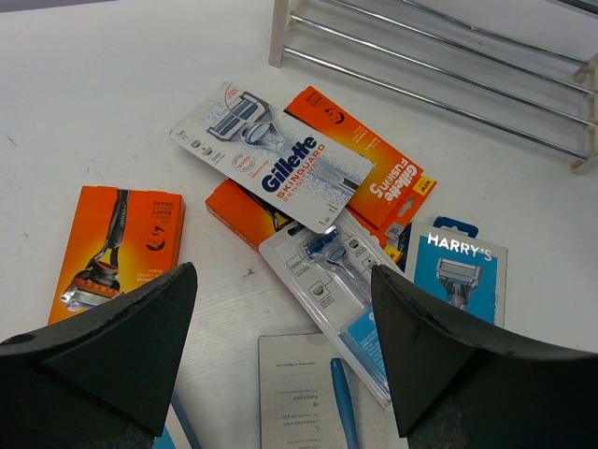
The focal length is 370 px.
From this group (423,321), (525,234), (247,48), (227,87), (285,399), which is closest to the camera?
(423,321)

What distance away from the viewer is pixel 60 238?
37.4 cm

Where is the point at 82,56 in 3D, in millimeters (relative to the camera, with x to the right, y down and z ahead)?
(-267, -214, 452)

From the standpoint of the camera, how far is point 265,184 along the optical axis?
0.370 metres

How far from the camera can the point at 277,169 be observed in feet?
1.245

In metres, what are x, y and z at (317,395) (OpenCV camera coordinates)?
(0.018, 0.148, 0.327)

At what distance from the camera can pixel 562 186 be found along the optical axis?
19.27 inches

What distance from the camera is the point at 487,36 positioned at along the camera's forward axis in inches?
22.20

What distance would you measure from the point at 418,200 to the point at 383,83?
0.173m

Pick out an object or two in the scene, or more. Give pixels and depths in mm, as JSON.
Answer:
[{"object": "Gillette pack", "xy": [281, 159], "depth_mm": 385}, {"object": "orange box", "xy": [117, 238], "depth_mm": 357}]

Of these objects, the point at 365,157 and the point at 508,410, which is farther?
the point at 365,157

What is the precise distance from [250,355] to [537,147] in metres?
0.473

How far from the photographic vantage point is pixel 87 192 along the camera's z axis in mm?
367

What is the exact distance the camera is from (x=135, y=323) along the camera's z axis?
0.094 metres

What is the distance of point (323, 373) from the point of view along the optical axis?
0.334 meters

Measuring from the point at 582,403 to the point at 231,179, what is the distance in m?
0.352

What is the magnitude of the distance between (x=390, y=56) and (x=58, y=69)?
435 mm

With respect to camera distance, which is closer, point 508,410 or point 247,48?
point 508,410
